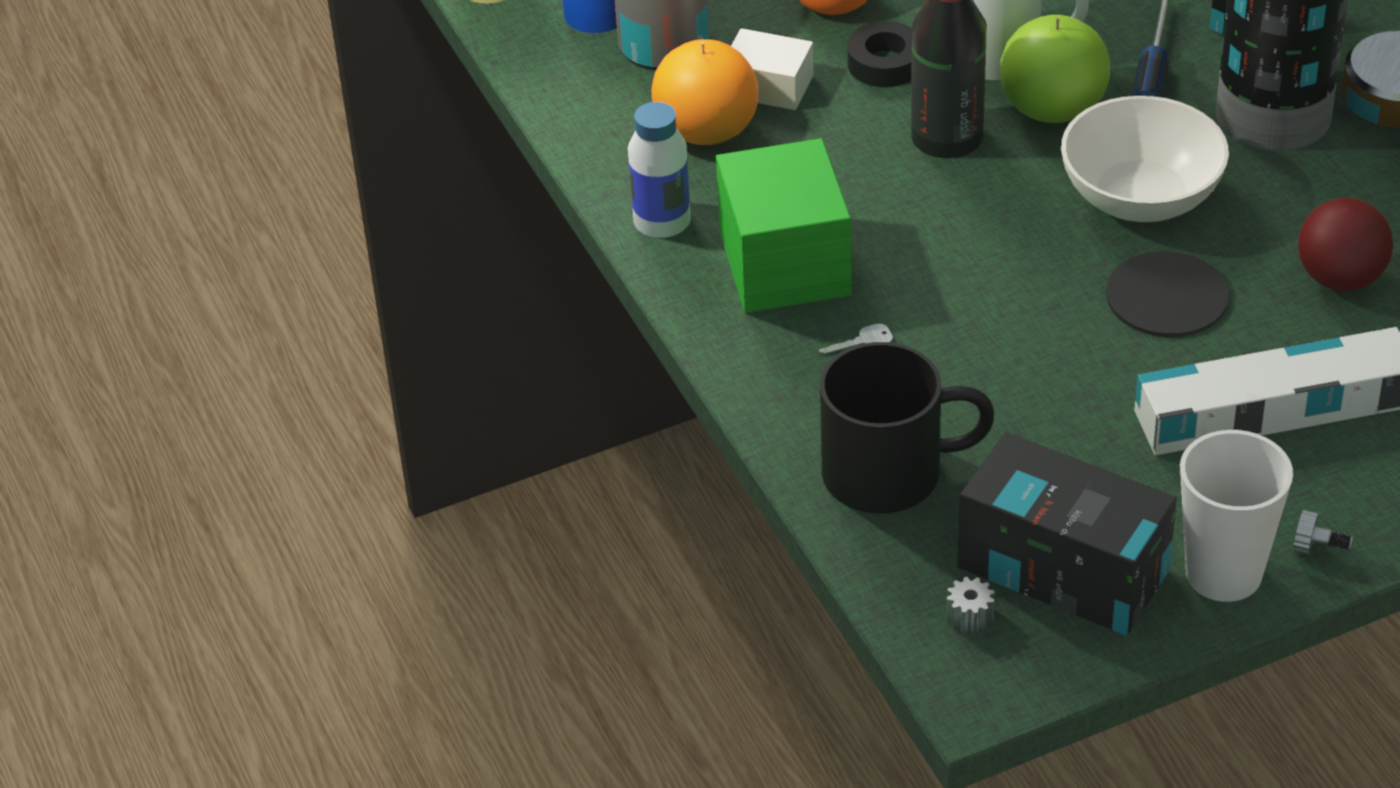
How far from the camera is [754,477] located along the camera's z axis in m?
2.06

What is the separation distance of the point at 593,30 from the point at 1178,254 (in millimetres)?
524

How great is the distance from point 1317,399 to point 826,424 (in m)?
0.34

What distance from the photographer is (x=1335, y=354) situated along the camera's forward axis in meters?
2.07

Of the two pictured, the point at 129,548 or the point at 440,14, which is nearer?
the point at 440,14

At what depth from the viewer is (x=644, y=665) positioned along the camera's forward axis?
311.8 centimetres

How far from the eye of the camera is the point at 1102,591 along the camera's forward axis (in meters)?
1.93

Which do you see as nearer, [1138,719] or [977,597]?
[977,597]

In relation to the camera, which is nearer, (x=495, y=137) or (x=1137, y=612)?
(x=1137, y=612)

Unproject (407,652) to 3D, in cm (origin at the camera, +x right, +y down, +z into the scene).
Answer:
(-30.6, 27.0, 314.4)

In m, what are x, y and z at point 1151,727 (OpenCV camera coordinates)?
(0.455, 0.336, 3.032)

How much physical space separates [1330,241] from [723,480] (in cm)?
126.4

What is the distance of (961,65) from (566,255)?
958mm

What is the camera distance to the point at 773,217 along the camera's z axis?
2138mm

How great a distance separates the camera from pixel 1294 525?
201.0 cm

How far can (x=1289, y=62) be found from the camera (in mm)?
2223

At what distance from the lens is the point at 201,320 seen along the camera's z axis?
352.0cm
